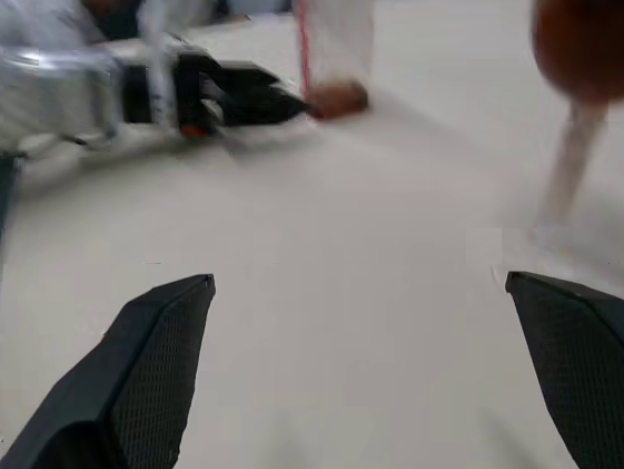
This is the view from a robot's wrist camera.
<question>Tell me if point (574, 424) is farther away than point (19, 78).</question>
<answer>nope</answer>
<question>Which one is deeper in the image, point (507, 254) or point (298, 143)?</question>
<answer>point (298, 143)</answer>
<question>Which one is closer to the lens, point (205, 85) or point (620, 456), in this image?</question>
<answer>point (620, 456)</answer>
<question>What distance separates point (107, 56) from the camera? Measure in cm.</question>
<answer>36</answer>
